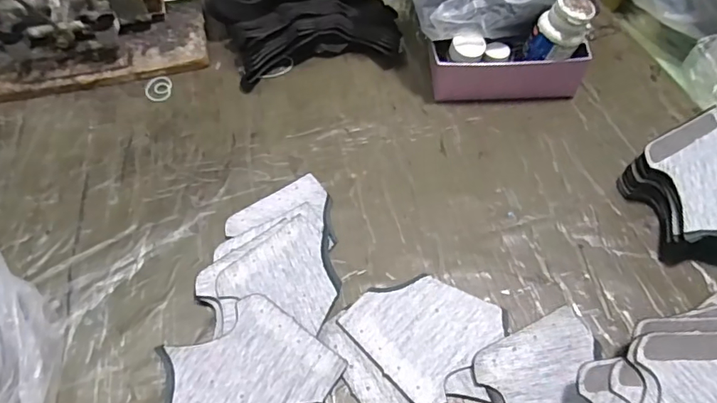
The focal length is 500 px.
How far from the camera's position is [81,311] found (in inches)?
17.69

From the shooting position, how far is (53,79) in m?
0.612

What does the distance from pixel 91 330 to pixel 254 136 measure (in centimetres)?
25.5

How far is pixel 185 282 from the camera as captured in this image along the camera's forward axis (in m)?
0.466

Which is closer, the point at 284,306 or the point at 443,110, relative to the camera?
the point at 284,306

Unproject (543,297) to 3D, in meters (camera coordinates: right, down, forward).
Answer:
(0.162, 0.083, 0.450)

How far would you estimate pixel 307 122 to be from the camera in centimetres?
57.8

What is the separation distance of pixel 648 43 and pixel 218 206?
0.638 m

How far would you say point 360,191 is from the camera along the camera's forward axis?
52.6 centimetres

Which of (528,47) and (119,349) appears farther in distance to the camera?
(528,47)

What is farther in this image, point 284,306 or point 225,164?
point 225,164

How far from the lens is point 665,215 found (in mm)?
481

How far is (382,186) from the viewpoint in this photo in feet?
1.734

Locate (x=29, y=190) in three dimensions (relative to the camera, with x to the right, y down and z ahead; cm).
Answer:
(-35.2, -1.2, 53.0)

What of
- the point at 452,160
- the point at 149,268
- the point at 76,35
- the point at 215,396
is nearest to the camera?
the point at 215,396

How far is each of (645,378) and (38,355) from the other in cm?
46.3

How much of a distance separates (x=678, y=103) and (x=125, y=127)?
637 millimetres

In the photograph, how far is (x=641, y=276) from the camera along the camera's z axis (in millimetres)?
460

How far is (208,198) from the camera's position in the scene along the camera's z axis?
520 mm

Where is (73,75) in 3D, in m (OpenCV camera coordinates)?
(-0.357, -0.158, 0.615)

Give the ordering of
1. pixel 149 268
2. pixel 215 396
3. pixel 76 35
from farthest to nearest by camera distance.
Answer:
pixel 76 35
pixel 149 268
pixel 215 396

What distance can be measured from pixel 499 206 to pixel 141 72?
46.5cm

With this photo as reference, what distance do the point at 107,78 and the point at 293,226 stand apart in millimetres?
334
